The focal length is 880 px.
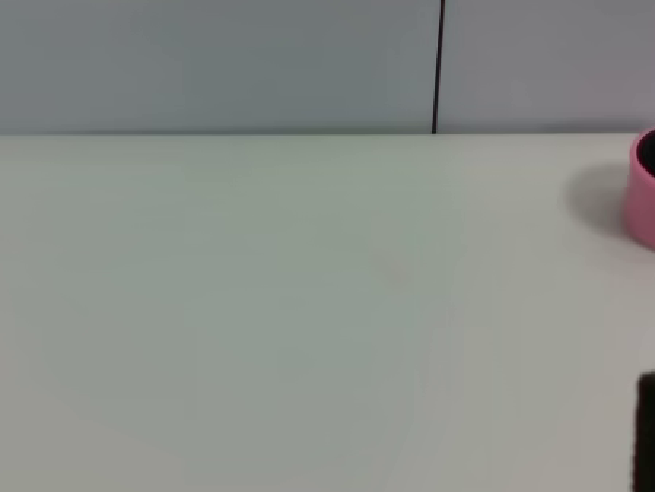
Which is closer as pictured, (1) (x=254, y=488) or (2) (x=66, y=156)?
(1) (x=254, y=488)

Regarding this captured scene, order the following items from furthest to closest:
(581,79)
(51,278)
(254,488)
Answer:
(581,79)
(51,278)
(254,488)

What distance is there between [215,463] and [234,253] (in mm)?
166

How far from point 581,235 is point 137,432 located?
326 millimetres

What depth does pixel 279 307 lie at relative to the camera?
1.831 ft

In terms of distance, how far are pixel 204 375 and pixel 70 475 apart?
92mm

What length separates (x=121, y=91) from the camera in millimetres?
681

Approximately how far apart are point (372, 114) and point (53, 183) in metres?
0.249

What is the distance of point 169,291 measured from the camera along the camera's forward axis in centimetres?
56.6

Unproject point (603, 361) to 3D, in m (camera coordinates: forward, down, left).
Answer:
(0.538, 0.067, -0.161)

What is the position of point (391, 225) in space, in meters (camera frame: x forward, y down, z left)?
(0.620, -0.014, -0.045)

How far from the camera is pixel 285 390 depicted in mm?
509

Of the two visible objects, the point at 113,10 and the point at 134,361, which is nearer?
the point at 134,361

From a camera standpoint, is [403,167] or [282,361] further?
[403,167]

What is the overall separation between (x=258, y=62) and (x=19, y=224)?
0.211 m

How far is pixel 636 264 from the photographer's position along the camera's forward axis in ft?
1.969

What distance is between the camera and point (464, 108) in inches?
26.97

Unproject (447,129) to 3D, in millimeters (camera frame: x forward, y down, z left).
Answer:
(698, -92, -94)

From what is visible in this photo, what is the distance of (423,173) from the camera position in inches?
26.27

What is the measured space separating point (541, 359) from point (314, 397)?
0.137 m

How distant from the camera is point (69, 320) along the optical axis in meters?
0.543

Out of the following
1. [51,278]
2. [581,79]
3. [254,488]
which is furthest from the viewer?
[581,79]

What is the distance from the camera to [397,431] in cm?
49.0
